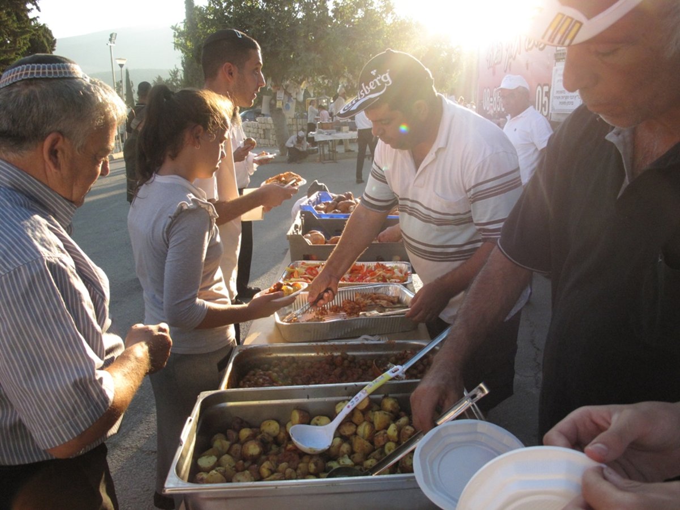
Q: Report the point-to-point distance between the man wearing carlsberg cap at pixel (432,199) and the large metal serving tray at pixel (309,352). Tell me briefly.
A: Straight line: 0.53 m.
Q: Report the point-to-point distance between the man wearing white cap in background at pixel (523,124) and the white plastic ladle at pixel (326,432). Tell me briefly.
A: Straight line: 3.05 m.
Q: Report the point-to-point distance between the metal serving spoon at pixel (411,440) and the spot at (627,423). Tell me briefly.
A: Straight line: 0.46 m.
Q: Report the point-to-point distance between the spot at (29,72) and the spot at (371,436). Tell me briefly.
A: Straight line: 0.99 m.
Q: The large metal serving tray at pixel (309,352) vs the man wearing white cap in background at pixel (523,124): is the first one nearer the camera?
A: yes
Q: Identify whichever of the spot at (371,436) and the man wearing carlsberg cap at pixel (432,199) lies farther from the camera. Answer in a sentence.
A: The man wearing carlsberg cap at pixel (432,199), it's more distant.
